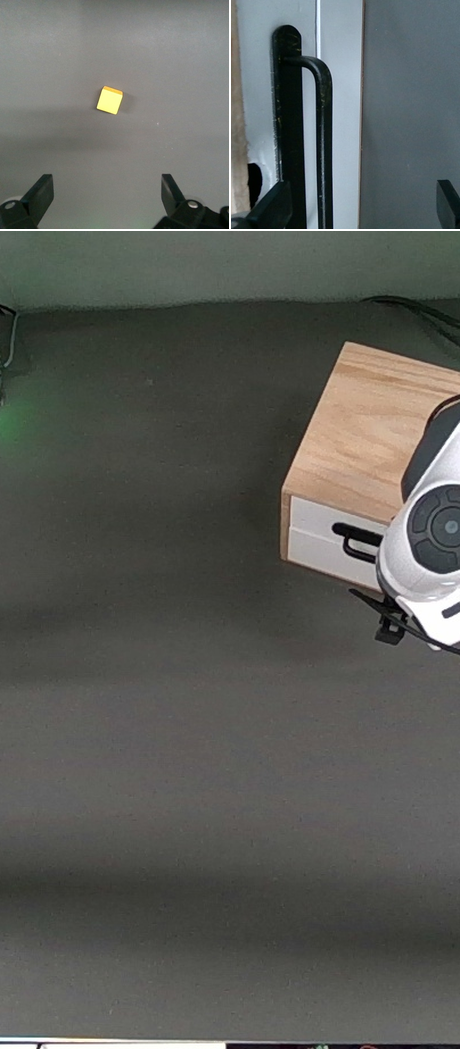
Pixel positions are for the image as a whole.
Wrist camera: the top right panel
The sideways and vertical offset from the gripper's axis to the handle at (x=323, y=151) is 3.0 cm left and 2.6 cm up.
